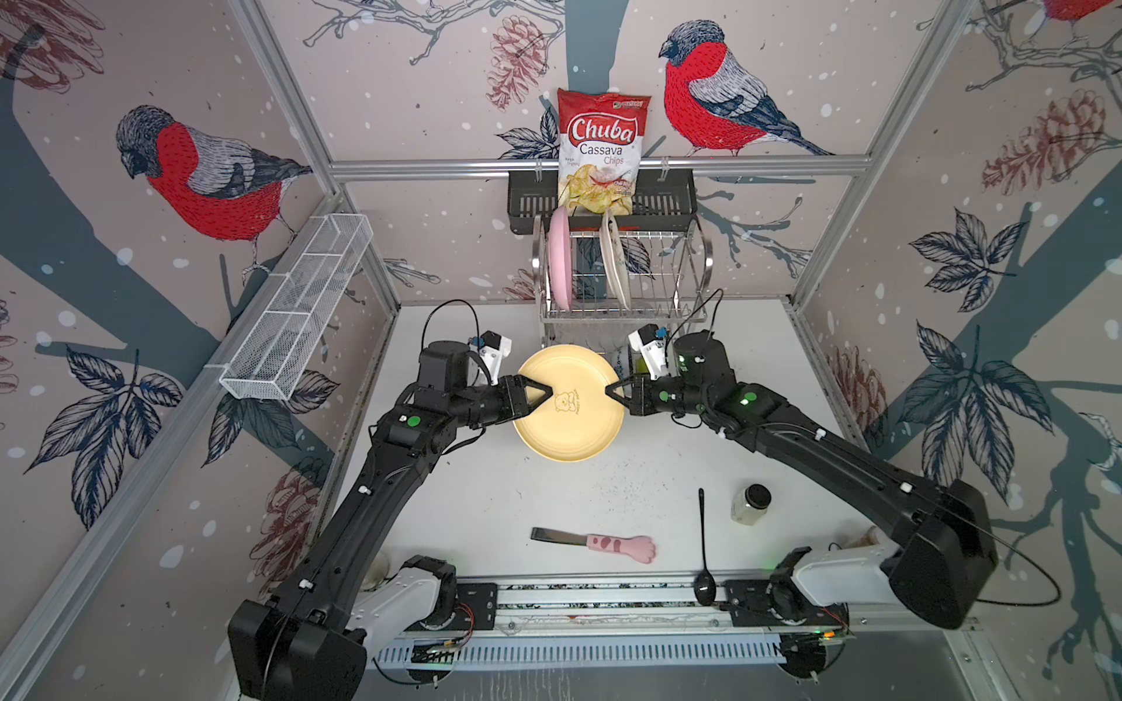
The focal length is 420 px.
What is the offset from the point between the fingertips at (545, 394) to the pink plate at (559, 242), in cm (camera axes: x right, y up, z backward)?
2.5, 25.7, 2.0
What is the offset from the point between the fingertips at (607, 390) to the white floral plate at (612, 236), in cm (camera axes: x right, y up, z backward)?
1.7, 30.0, -9.8
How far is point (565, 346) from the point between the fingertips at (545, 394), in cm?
9.2
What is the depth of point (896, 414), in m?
0.896
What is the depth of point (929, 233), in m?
0.800
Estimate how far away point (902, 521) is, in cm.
42.8
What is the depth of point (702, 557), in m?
0.798
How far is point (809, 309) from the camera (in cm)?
126.0
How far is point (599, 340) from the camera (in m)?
1.075
